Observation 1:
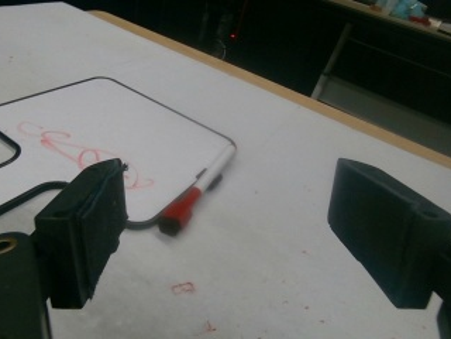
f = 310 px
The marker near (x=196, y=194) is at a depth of 9in.
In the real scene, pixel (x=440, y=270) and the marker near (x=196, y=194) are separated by 7in, point to point.
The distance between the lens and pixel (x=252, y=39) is 74in.
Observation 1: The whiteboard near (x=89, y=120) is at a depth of 12in.
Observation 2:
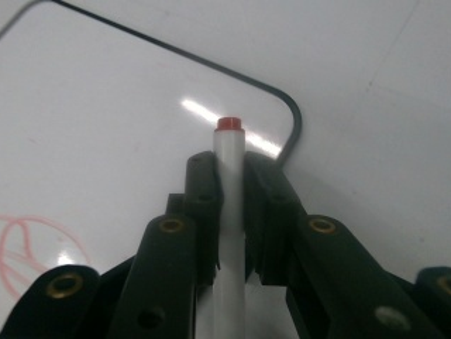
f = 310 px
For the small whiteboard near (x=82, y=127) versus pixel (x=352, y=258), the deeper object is the small whiteboard near (x=82, y=127).
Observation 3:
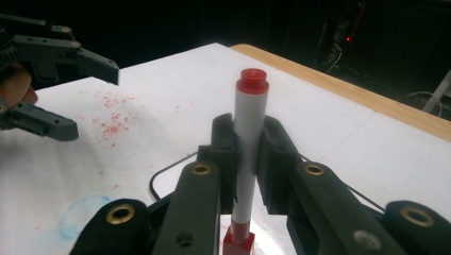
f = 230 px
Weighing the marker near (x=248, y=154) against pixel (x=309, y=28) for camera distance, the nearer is the marker near (x=248, y=154).
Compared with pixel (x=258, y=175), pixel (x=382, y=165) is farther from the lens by 7in.
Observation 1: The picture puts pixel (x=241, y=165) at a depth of 12in.
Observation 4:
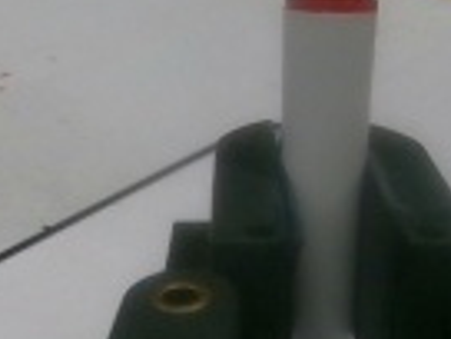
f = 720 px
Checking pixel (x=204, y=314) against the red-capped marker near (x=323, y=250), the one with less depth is pixel (x=204, y=314).
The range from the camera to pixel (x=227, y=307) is 3in.
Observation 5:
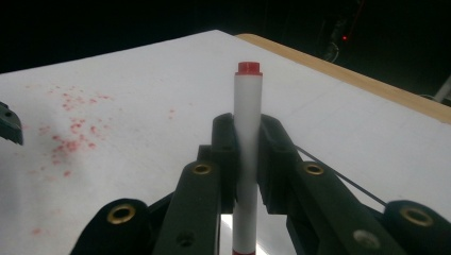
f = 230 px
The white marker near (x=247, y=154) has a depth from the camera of 4in.
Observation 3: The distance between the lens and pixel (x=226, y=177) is 3in.
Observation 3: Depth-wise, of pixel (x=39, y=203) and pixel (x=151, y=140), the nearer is pixel (x=39, y=203).
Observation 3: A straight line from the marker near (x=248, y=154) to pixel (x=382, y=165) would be 10in long.
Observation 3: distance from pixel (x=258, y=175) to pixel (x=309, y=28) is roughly 62in
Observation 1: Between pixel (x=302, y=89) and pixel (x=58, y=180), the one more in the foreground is pixel (x=58, y=180).
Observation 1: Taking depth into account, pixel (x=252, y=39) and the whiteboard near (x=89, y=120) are 70in apart.
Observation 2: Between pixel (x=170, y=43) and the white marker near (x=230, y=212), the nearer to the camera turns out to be the white marker near (x=230, y=212).
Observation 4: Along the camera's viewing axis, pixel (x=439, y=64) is 13in out.
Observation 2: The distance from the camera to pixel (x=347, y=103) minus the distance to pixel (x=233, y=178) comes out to 2in.
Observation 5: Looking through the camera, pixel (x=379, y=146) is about 9in away.
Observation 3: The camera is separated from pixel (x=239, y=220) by 4in.
